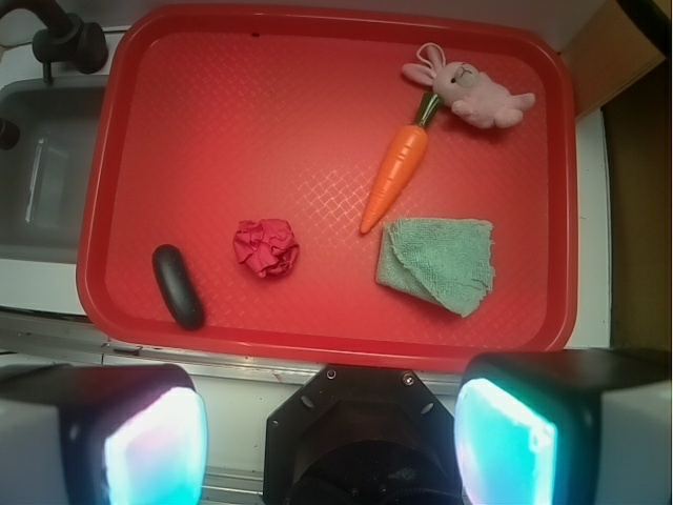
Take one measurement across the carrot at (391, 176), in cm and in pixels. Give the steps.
Physical size ≈ 13.3 cm
Opposite edges: (360, 232), (438, 96)
Size in pixels = √((438 - 360)² + (232 - 96)²) = 157 px
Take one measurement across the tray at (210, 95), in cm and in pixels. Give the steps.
Physical size ≈ 40.7 cm
Opposite edges: (93, 164), (576, 209)
Size in pixels = √((576 - 93)² + (209 - 164)²) = 485 px
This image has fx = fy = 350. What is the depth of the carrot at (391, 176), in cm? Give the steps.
Depth = focal length × physical size / size in pixels = 350 × 13.3 / 157 = 29.6 cm
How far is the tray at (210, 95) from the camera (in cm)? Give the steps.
Depth = focal length × physical size / size in pixels = 350 × 40.7 / 485 = 29.4 cm
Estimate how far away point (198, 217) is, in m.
0.293
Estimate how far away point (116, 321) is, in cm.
27.6
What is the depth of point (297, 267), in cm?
28.7
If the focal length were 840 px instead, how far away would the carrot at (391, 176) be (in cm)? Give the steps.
Depth = focal length × physical size / size in pixels = 840 × 13.3 / 157 = 71.2 cm
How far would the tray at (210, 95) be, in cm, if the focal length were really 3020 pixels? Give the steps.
Depth = focal length × physical size / size in pixels = 3020 × 40.7 / 485 = 253.4 cm
